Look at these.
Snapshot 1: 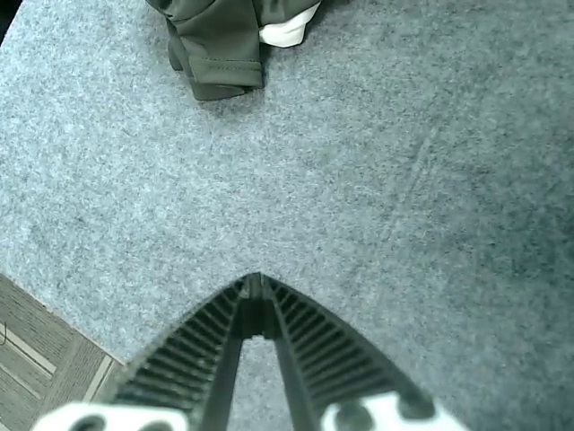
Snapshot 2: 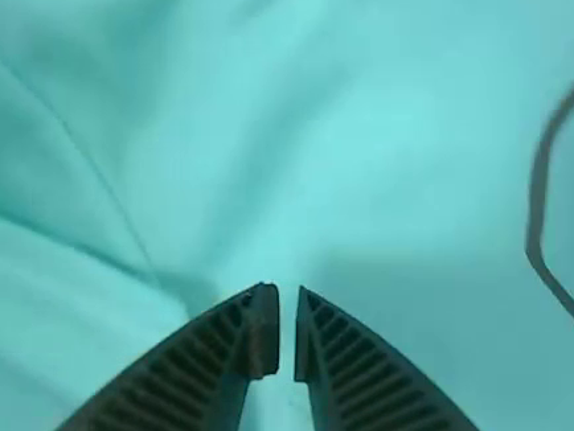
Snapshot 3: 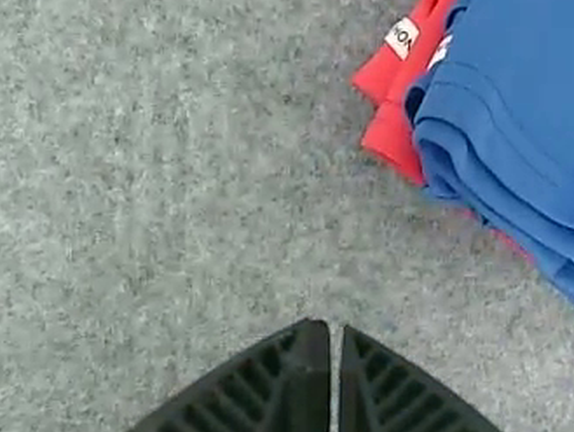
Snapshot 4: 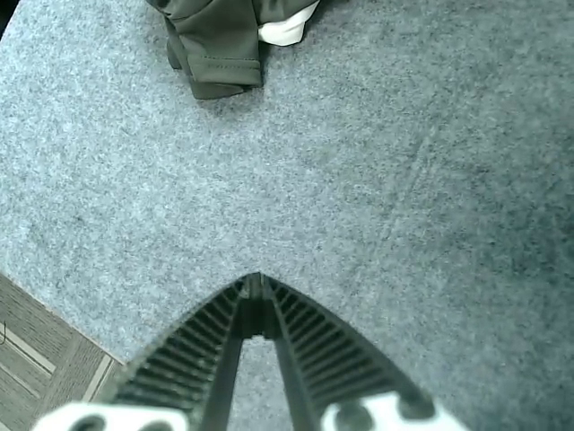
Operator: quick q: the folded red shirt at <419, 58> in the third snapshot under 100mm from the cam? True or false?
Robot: false
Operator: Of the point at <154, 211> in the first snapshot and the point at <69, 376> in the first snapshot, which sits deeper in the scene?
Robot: My answer is the point at <69, 376> in the first snapshot.
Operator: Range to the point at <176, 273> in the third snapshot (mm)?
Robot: 269mm.
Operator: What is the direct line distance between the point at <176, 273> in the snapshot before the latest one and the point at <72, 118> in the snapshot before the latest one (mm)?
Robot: They're about 60mm apart.
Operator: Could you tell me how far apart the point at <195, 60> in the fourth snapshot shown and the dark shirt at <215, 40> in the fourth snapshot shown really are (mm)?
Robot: It's about 20mm.
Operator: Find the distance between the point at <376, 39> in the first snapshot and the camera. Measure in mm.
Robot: I'd estimate 286mm.
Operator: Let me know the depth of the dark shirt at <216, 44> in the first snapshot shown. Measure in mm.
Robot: That's 289mm.
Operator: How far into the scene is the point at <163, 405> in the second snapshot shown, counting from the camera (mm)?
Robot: Maybe 95mm.
